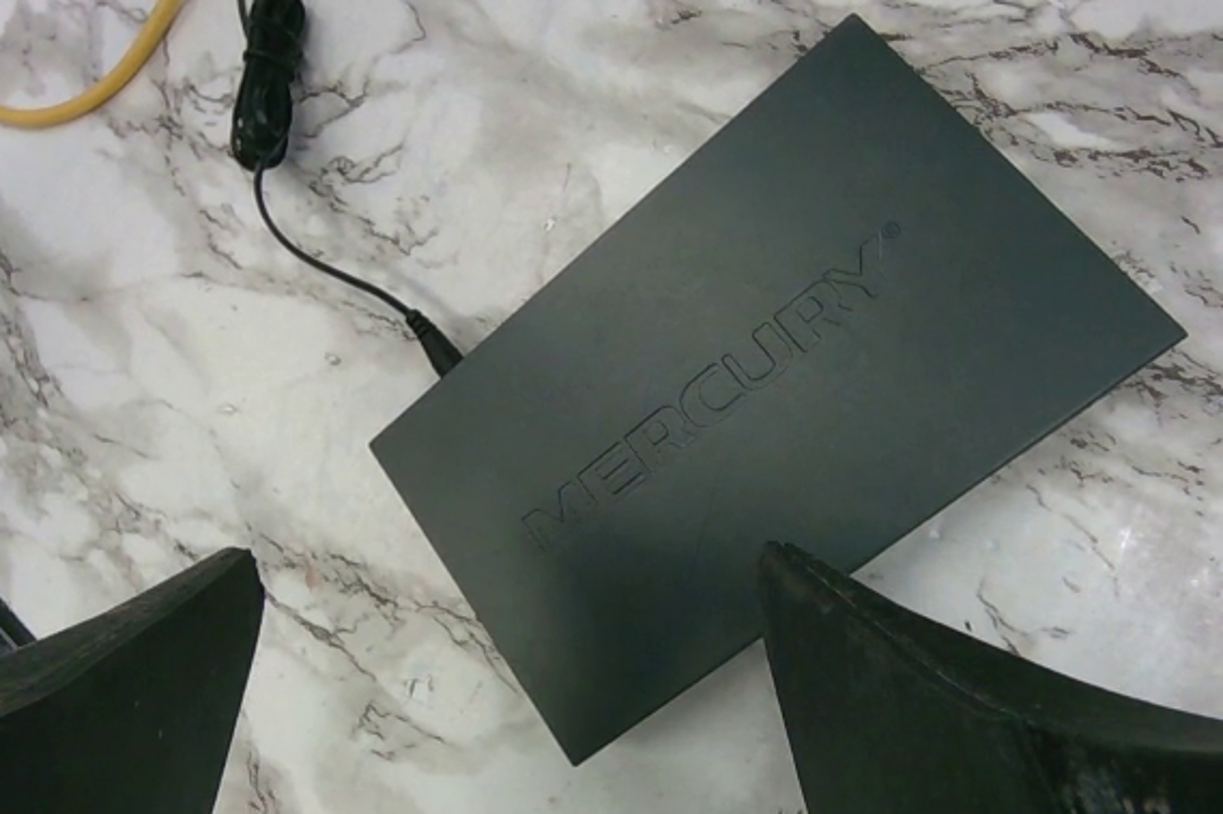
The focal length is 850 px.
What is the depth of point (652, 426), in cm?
19.9
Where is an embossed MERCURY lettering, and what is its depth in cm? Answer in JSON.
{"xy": [718, 391], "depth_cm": 19.4}
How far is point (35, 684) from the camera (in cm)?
8.7
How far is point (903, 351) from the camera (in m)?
0.18
